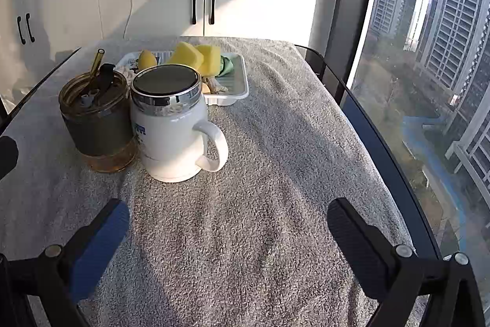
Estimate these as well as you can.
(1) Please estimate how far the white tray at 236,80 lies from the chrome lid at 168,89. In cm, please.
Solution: 25.7 cm.
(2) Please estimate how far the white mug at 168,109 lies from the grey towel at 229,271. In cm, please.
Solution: 16.9 cm.
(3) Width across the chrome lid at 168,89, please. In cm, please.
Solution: 7.1 cm.
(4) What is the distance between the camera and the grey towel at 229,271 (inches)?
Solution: 8.1 in.
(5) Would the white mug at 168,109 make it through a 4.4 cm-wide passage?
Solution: No.
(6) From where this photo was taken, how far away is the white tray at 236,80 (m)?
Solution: 0.465 m.
